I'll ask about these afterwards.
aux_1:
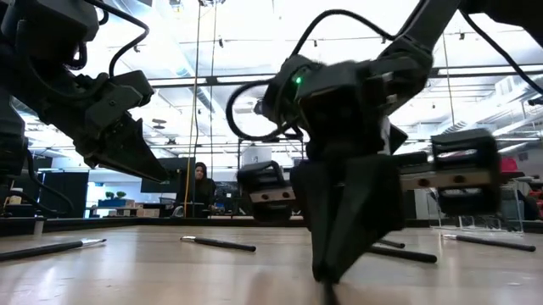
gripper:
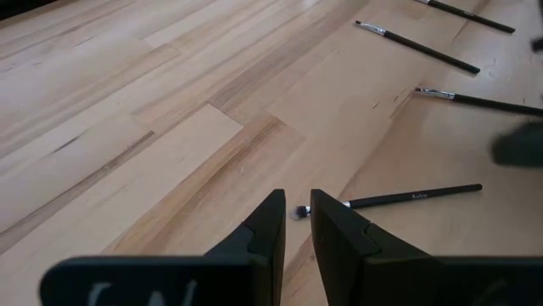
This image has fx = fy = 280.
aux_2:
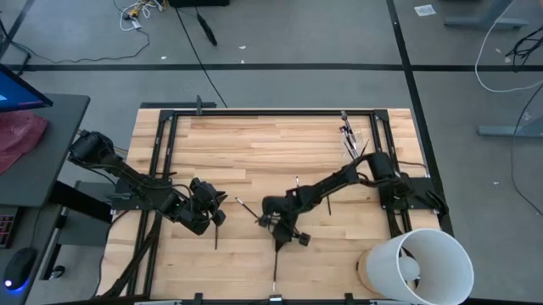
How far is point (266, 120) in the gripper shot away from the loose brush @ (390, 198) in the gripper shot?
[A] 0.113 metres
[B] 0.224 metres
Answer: A
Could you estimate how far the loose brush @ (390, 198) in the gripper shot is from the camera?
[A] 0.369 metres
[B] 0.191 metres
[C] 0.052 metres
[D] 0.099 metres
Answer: B
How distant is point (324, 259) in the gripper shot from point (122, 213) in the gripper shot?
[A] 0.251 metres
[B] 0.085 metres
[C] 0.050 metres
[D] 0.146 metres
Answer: D
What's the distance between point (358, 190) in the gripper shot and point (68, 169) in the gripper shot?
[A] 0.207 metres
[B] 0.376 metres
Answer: A
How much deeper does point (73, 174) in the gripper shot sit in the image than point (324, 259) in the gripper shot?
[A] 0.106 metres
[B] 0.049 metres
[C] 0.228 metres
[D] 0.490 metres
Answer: A
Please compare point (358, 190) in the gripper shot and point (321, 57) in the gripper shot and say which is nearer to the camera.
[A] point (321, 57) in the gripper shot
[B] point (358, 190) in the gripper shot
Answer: B
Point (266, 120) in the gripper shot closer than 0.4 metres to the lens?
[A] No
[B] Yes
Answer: B
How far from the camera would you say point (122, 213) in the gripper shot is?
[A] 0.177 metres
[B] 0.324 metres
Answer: A
